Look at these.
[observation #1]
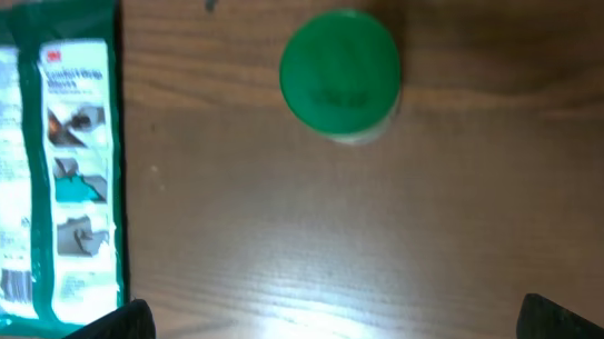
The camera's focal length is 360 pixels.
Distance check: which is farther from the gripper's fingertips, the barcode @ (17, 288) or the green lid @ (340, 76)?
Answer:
the barcode
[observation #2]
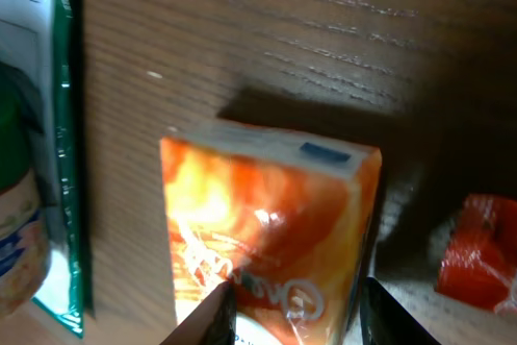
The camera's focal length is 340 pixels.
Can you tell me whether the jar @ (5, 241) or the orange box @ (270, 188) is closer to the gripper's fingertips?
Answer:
the orange box
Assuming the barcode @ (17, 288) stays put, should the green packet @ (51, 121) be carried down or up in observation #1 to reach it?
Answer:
down
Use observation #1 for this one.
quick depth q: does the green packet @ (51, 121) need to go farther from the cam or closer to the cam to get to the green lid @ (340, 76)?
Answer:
closer
